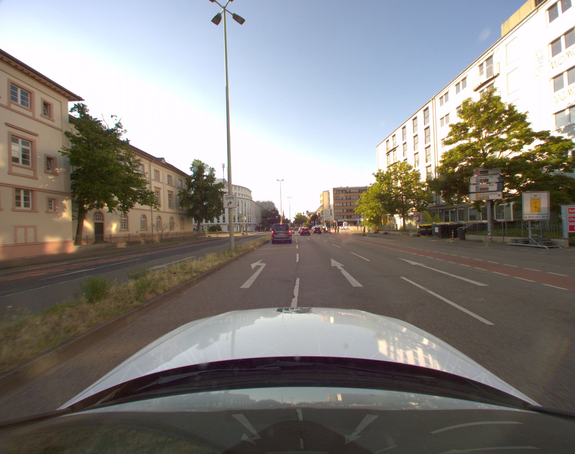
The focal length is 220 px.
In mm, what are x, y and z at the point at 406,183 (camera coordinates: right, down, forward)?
(14989, -5371, 27929)

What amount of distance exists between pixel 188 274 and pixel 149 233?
32.3 meters

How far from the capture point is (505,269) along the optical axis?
7.02 meters

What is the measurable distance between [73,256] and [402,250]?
22716 millimetres

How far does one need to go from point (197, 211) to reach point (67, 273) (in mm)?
31675

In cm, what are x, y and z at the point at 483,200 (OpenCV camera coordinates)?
(1496, -193, 1674)

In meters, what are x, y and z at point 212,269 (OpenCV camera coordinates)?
(-2.75, 1.49, 7.45)

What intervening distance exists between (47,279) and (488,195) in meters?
23.5

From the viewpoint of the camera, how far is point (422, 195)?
2649 centimetres

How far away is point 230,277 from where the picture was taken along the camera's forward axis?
269 inches

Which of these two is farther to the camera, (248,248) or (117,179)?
(117,179)

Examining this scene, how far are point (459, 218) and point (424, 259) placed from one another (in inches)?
891

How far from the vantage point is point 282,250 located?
14.2 metres

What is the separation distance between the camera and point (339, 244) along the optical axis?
1832 centimetres

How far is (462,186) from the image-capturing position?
50.7 ft

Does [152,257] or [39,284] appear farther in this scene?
[152,257]

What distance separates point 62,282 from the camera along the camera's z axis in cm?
695

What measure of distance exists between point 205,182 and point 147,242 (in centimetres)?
1820

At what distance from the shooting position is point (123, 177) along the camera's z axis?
17.3 metres

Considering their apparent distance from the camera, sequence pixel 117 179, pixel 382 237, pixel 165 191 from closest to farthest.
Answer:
pixel 117 179, pixel 382 237, pixel 165 191

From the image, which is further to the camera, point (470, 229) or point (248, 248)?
point (470, 229)

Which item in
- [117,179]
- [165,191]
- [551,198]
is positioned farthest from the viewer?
[165,191]

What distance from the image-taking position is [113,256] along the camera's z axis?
1615cm
